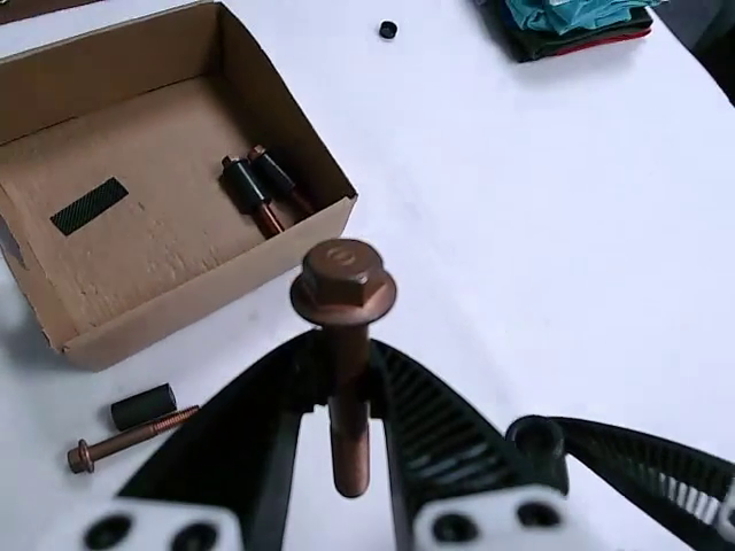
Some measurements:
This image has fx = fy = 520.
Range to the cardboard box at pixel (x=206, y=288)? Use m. approximately 0.304 meters
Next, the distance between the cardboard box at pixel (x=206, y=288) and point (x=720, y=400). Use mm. approximately 397 millimeters
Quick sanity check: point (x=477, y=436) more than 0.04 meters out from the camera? yes
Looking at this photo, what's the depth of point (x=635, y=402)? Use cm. approximately 39.3 centimeters
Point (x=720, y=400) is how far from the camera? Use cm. approximately 40.9 centimeters
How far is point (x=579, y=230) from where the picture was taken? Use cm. approximately 44.4 centimeters
